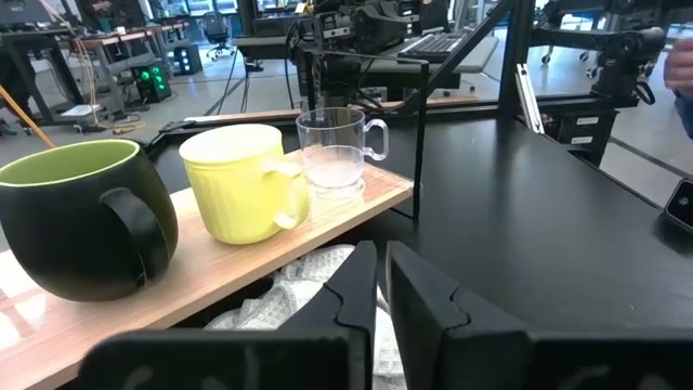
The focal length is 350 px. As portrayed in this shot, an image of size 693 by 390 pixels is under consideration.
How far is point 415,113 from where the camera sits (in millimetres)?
775

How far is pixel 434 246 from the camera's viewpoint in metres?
0.38

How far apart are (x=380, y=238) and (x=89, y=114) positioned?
430.5 centimetres

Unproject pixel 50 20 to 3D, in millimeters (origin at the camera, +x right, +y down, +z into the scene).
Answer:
(-3018, -1806, 3511)

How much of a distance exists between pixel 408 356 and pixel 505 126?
0.70 metres

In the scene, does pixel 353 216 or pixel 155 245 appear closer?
pixel 155 245

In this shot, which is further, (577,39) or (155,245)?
(577,39)

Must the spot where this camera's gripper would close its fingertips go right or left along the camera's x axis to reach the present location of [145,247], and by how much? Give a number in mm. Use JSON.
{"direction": "left", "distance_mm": 141}

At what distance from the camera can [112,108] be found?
3922 mm

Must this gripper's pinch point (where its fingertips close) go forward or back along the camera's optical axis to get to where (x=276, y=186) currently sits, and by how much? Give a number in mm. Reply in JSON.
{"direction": "forward", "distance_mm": 191}

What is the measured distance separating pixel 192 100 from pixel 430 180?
4.28 metres

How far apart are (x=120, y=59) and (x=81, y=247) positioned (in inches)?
199.68

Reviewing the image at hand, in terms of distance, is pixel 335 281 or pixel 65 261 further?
pixel 65 261

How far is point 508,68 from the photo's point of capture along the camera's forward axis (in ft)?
2.38

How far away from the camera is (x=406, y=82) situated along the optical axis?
1010 millimetres

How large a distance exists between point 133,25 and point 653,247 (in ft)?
17.07

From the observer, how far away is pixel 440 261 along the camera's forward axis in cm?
36.1

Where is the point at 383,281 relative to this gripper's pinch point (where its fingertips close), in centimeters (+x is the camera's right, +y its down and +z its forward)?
(2.3, 6.0, 22.7)

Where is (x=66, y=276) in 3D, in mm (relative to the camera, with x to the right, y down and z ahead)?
(-193, 53, 237)

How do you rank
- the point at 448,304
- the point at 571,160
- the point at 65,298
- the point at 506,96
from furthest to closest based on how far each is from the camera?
the point at 506,96 → the point at 571,160 → the point at 65,298 → the point at 448,304

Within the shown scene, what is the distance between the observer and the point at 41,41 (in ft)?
11.34

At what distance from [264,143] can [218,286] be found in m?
0.12

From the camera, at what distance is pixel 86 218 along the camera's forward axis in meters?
0.22

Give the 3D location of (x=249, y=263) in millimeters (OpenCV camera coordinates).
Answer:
(-87, 57, 306)

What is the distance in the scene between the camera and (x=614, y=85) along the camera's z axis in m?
0.77

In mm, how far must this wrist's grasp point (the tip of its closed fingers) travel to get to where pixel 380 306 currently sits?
187

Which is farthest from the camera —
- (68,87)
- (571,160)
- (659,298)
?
(68,87)
